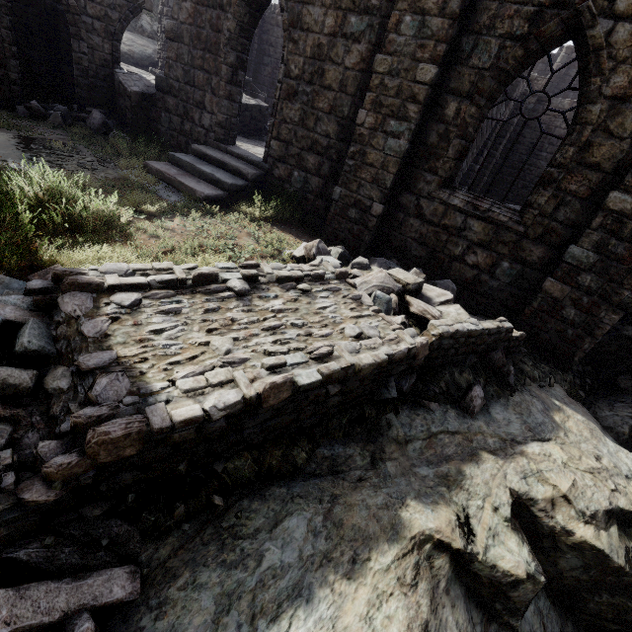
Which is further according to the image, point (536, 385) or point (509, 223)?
point (509, 223)

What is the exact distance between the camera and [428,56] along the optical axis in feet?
19.7

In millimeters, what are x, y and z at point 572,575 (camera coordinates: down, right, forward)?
(2953, 2919, 3600)

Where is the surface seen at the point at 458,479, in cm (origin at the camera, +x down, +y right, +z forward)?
(180, 157, 349)

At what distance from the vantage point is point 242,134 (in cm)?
1369

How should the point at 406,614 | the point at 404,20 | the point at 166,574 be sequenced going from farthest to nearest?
the point at 404,20 → the point at 406,614 → the point at 166,574

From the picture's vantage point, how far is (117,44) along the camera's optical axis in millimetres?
10984

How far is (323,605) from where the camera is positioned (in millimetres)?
2172

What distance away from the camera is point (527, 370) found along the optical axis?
5.86m

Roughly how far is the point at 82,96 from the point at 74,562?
14.6 m

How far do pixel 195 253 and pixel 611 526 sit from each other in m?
6.87

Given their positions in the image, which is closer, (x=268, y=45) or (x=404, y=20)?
(x=404, y=20)

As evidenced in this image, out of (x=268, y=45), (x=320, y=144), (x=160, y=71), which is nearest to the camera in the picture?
(x=320, y=144)

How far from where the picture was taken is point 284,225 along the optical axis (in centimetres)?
848

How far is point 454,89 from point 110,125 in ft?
35.9

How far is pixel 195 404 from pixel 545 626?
4.35m

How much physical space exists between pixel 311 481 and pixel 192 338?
1.78 metres

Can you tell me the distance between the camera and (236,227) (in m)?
7.18

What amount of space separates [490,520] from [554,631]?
160cm

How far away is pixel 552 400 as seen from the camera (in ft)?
17.9

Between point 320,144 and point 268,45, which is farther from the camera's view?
point 268,45

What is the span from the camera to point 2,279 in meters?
3.37

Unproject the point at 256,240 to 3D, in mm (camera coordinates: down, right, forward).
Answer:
(-1653, -1307, 6914)
